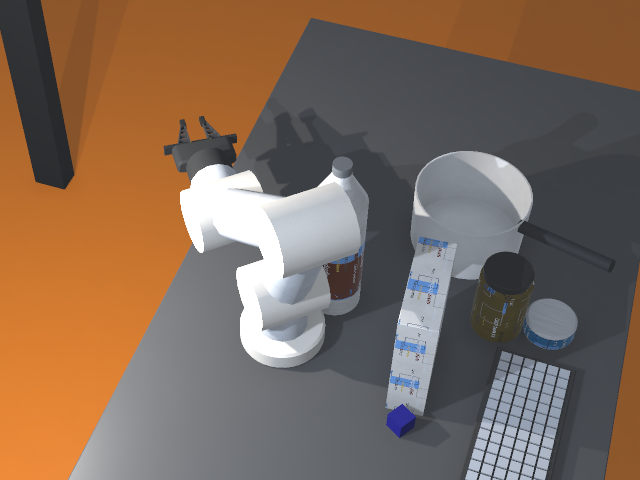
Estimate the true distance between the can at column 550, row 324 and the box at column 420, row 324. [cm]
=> 33 centimeters
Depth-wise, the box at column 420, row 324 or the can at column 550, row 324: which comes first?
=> the box
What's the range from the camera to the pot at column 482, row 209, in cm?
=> 198 centimeters
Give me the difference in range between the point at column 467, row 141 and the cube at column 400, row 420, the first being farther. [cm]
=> 45 centimeters
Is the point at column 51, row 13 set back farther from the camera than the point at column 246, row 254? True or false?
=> true
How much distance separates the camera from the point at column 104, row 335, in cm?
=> 255 centimeters
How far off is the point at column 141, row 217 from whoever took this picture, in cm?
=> 279 centimeters
